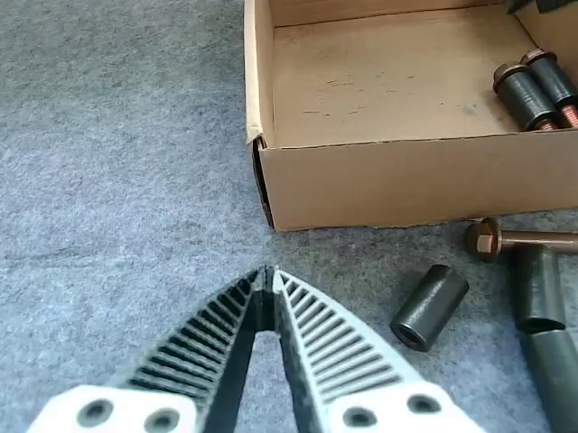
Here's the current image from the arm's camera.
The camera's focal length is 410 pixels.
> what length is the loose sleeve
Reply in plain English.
The maximum extent of the loose sleeve is roughly 3.8 centimeters.
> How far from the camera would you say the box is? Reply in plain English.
The box appears at a camera distance of 17.3 centimeters.
